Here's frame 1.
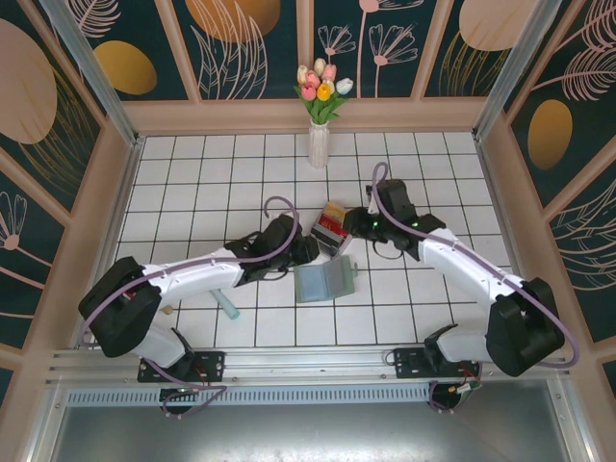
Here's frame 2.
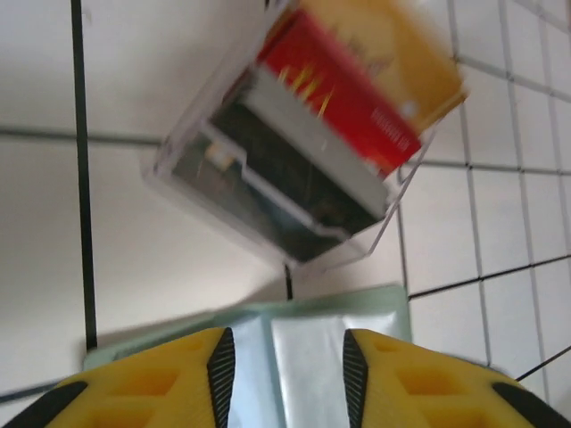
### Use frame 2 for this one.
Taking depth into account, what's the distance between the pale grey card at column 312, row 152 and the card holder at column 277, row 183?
2.1 centimeters

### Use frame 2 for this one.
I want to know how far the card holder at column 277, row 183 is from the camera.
15.3 centimeters

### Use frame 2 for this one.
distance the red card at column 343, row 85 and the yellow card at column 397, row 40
3.3 centimeters

